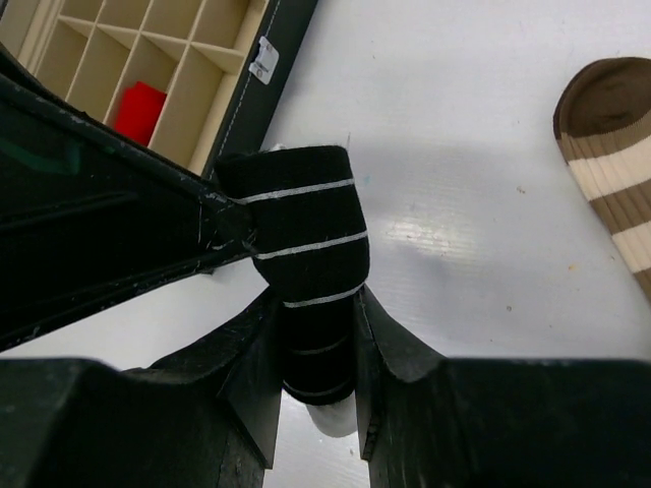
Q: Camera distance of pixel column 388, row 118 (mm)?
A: 294 mm.
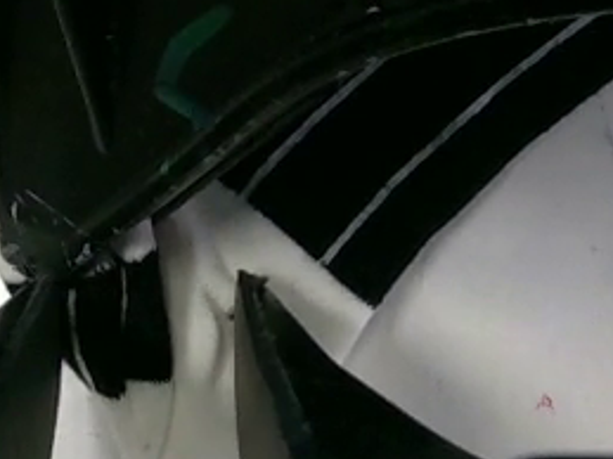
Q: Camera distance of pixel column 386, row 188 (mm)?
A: 155 mm.
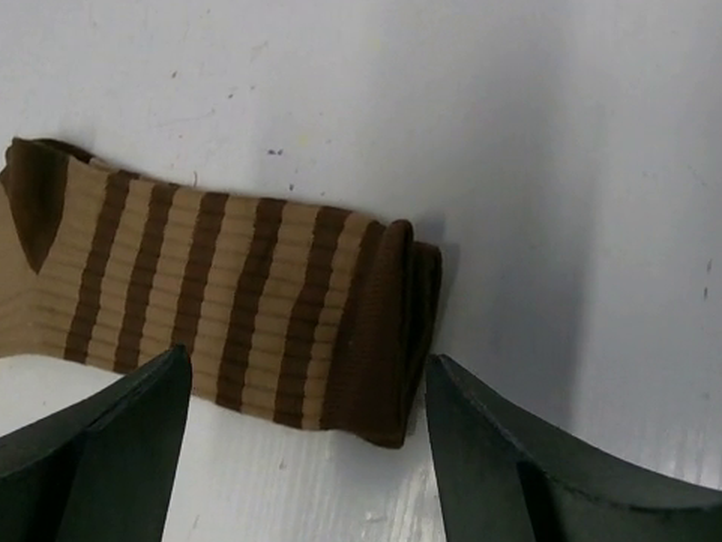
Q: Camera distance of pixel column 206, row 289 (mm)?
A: 219 mm.
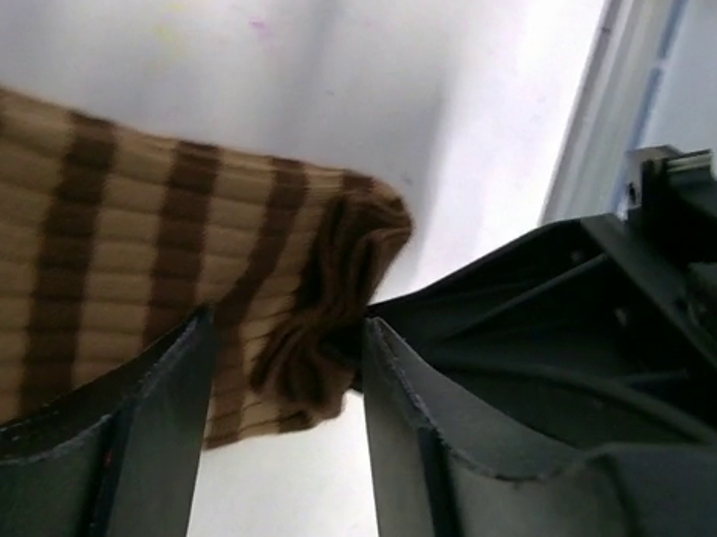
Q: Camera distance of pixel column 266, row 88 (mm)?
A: 148 mm.
